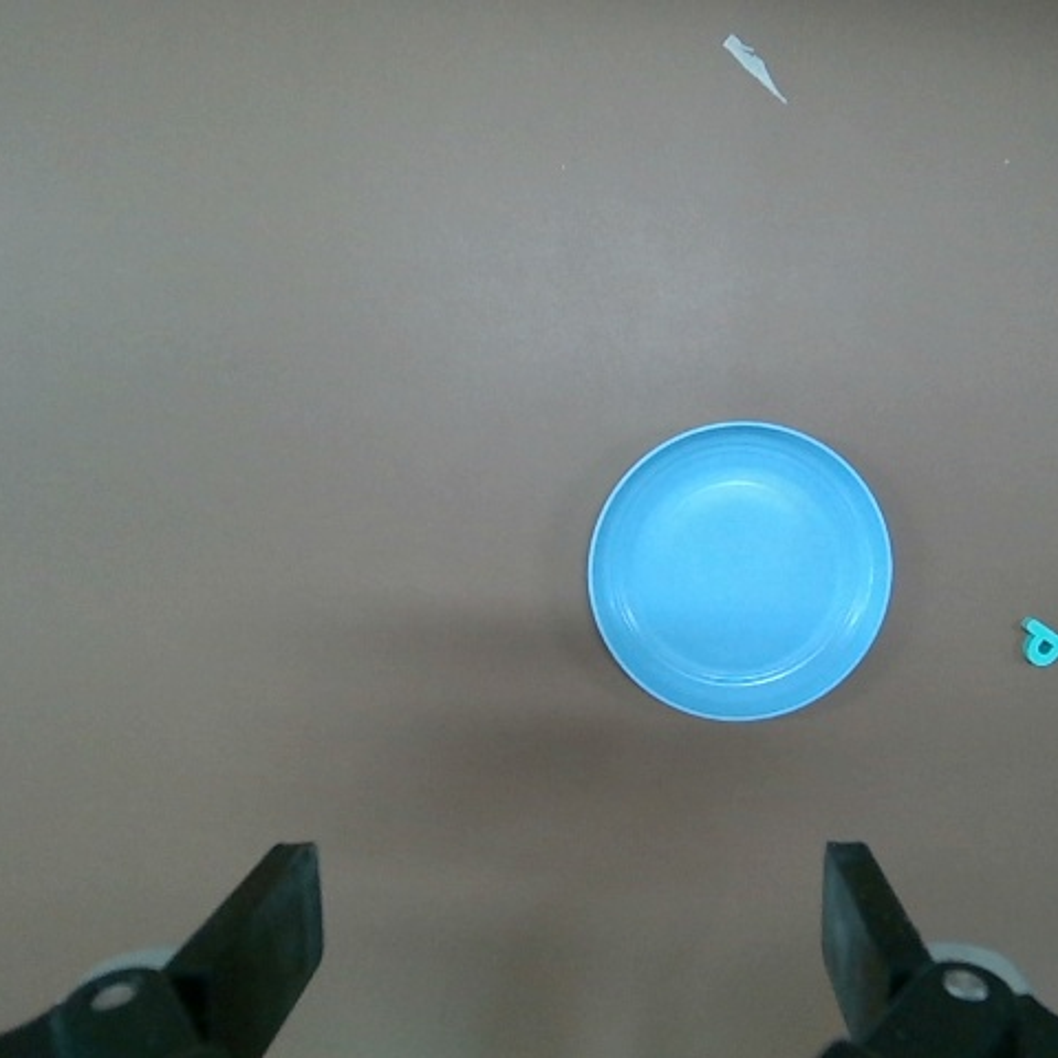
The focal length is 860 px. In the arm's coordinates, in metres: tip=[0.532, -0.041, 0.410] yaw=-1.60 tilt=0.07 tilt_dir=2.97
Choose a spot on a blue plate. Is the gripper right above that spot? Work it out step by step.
Blue plate: pixel (741, 545)
Where the gripper would land: (619, 539)
Offset right in the picture ≈ 0.082 m
Offset up in the picture ≈ -0.008 m
Picture right, in the arm's axes = (cos(yaw), sin(yaw)) = (cos(-1.60), sin(-1.60)) = (-0.029, -1.000)
Picture up, in the arm's axes = (-sin(yaw), cos(yaw)) = (1.000, -0.029)
Move = offset right × picture right + offset up × picture up = 0.082 × (-0.029, -1.000) + (-0.008) × (1.000, -0.029) = (-0.010, -0.082) m
New position = tip + move = (0.532, -0.041) + (-0.010, -0.082) = (0.522, -0.123) m
Distance to move = √((-0.010)² + (-0.082)²) = 0.083 m
Lined up (within 0.02 m)? 0.083 ≥ 0.02, so no
